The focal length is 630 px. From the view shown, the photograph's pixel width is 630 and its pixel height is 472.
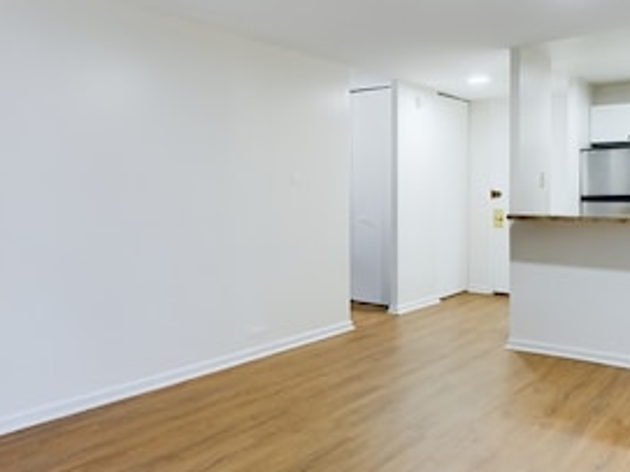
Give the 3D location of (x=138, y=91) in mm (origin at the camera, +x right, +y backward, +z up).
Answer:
(-1135, -3786, 923)

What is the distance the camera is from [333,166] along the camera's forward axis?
5.70 metres

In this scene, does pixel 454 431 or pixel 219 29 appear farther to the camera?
pixel 219 29

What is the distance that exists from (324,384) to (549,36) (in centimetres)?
308

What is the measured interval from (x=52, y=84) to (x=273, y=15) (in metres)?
1.58

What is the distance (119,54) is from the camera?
3.65 meters

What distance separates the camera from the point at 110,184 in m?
3.64

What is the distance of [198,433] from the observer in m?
3.38

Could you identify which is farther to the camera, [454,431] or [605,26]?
[605,26]

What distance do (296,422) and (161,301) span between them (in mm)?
1162

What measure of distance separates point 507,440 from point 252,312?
203cm

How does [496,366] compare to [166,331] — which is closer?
[166,331]

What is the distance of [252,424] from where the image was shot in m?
3.57

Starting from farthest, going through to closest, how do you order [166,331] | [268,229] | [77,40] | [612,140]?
[612,140]
[268,229]
[166,331]
[77,40]

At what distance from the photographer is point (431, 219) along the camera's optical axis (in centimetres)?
747

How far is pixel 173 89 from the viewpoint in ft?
13.2

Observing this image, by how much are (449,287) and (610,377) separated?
125 inches

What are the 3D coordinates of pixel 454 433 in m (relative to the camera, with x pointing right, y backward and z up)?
(0.68, -3.60, -1.01)

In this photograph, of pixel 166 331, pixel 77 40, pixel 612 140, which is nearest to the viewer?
pixel 77 40

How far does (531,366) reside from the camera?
5.08 m

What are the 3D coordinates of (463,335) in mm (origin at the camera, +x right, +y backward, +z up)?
(1222, -5952, -833)

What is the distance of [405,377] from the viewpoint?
4.59 metres

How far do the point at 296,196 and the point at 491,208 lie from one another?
12.3 ft
